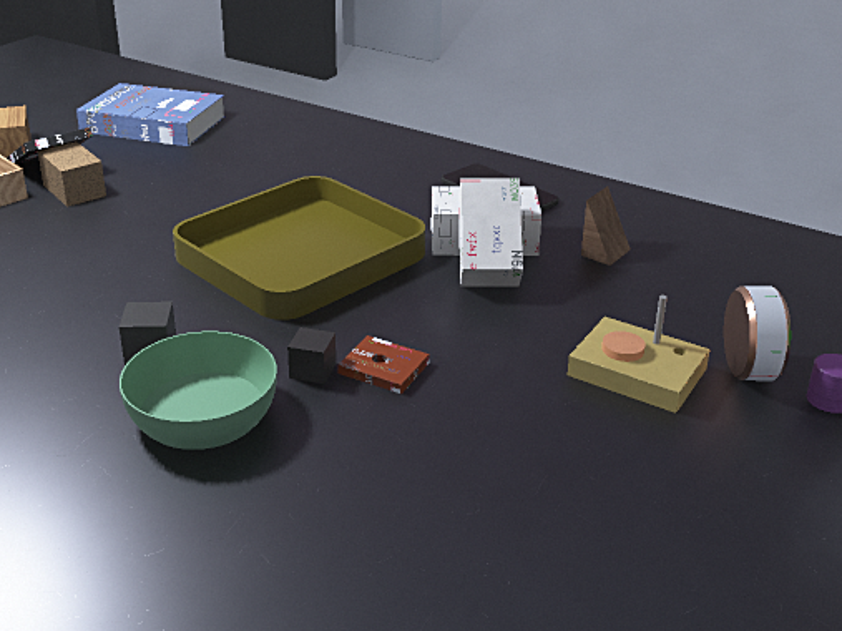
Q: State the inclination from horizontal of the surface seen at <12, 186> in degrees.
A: 90
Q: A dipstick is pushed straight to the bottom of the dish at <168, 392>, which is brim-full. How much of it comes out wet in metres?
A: 0.037
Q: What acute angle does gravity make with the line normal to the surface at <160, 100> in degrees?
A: 0
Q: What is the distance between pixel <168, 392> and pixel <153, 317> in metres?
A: 0.077
